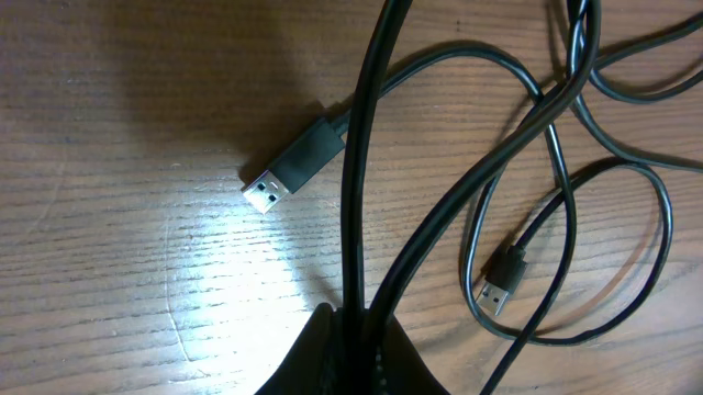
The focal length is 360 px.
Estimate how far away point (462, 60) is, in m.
0.144
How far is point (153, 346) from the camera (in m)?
0.139
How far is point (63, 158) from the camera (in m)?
0.111
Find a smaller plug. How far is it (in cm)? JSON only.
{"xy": [506, 270], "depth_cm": 18.2}
